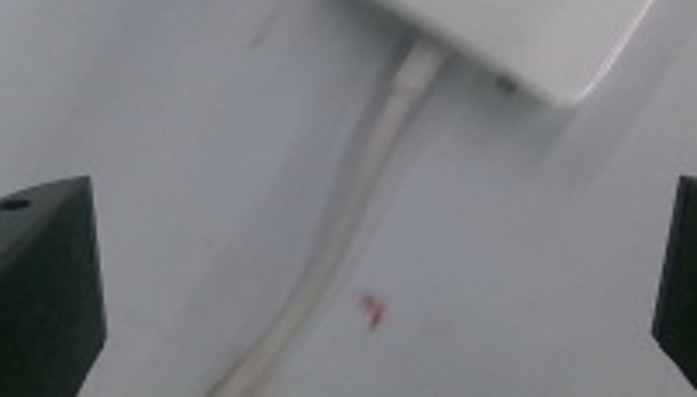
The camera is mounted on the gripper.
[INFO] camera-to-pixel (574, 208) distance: 24.1 cm.
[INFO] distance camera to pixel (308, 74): 23.5 cm.
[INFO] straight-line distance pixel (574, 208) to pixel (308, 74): 9.4 cm.
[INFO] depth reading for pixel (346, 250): 24.3 cm.
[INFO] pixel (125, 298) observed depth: 24.5 cm.
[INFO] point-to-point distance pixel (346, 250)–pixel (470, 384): 6.1 cm.
